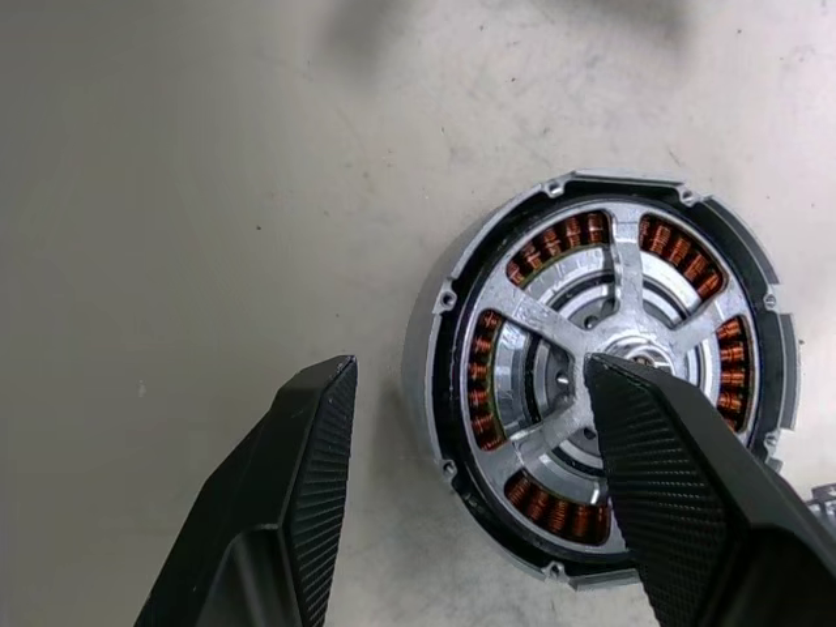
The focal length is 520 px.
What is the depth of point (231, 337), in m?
0.119
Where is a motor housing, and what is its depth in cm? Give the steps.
Pixel: (564, 342)
Endpoints: (451, 483), (756, 242)
Span in pixels = √((756 − 451)² + (483 − 242)²) = 389 px
Actual span ≈ 9.1 cm
Depth = focal length × actual span ÷ span in pixels = 520 × 9.1 ÷ 389 = 12.2 cm
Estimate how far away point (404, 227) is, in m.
0.130
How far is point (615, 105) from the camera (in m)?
0.145
